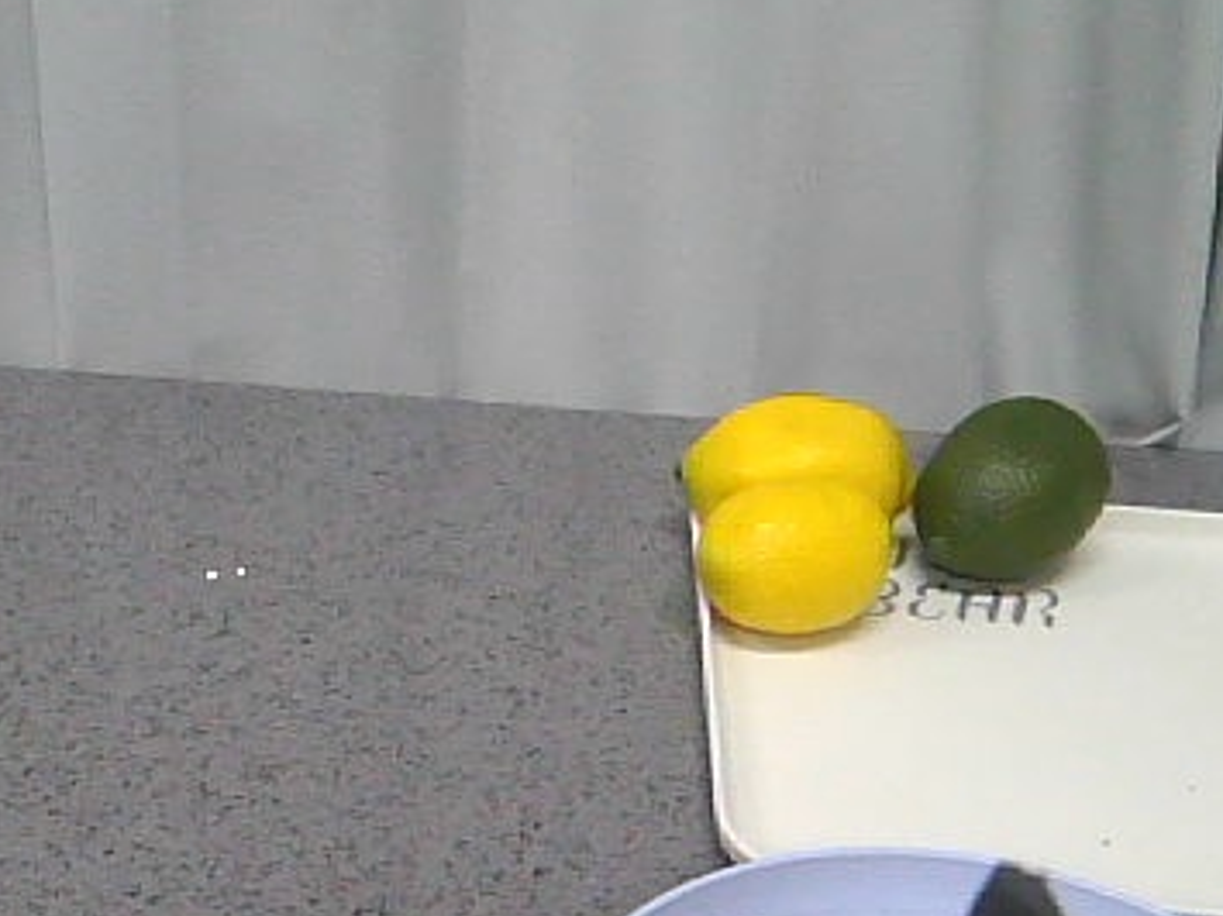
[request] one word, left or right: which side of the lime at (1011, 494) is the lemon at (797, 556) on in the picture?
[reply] left
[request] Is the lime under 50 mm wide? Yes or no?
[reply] no
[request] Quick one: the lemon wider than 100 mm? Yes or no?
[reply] no
